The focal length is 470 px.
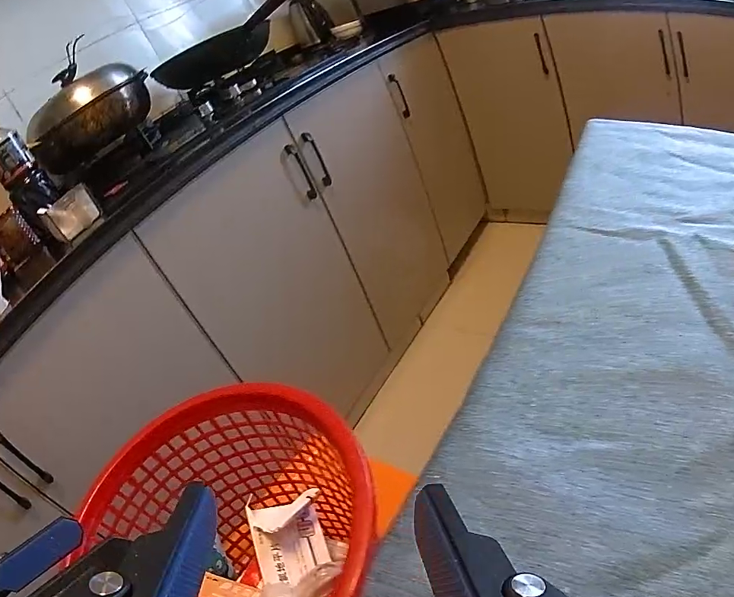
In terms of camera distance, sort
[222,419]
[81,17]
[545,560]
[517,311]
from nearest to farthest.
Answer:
[545,560], [517,311], [222,419], [81,17]

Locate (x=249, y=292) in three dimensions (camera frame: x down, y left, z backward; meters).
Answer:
(-0.015, 0.218, -0.856)

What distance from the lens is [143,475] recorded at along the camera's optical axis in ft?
0.916

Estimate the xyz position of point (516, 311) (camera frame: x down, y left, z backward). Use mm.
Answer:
(6, -87, -262)

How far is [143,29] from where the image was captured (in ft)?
3.628

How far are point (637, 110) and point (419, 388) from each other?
3.425 ft

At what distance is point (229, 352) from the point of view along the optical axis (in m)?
0.825

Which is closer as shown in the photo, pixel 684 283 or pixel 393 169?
pixel 684 283

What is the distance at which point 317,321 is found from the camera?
39.95 inches

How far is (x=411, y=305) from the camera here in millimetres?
1325

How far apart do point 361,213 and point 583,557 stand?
1007mm

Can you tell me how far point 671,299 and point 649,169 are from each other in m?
0.173

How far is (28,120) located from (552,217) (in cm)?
118.6

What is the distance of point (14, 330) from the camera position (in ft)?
1.645

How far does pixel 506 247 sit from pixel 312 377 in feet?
2.942

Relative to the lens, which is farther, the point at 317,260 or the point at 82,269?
the point at 317,260

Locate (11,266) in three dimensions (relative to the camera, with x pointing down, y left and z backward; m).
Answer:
(-0.090, 0.667, -0.697)

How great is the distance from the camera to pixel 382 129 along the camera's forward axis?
3.751ft

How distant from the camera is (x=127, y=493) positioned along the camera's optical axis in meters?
0.269

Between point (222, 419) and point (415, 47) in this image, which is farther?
point (415, 47)

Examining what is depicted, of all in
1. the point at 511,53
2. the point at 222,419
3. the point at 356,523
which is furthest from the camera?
the point at 511,53

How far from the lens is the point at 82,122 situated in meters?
0.743

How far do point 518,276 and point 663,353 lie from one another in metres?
1.272
